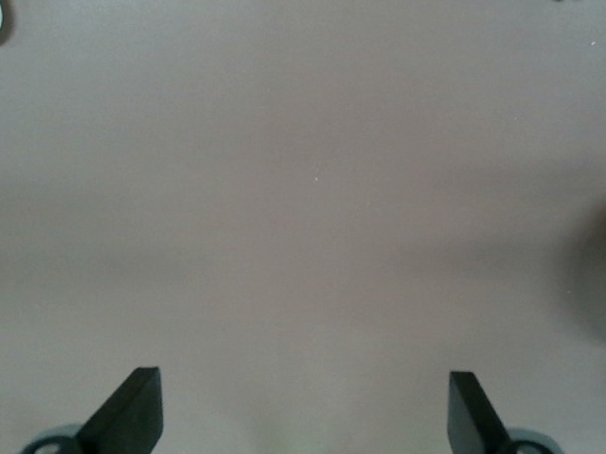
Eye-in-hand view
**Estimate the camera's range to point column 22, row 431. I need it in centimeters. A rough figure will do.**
68 centimeters.

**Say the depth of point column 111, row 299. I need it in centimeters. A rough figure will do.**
60 centimeters.

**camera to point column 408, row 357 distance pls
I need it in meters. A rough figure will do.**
0.60 meters.

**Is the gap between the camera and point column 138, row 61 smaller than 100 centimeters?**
Yes.

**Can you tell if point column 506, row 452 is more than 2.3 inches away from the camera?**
Yes.

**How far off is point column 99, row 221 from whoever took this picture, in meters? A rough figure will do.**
0.57 meters.

